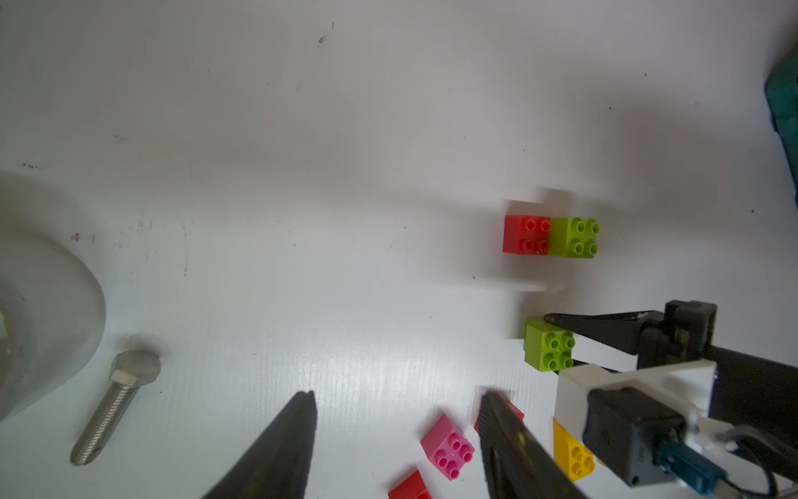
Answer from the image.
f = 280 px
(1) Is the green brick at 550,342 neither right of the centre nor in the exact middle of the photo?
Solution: no
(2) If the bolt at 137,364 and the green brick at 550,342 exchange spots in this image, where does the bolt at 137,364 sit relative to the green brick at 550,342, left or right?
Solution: right
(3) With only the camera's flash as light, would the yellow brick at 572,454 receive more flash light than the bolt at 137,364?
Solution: no
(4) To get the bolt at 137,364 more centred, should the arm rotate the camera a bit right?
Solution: no
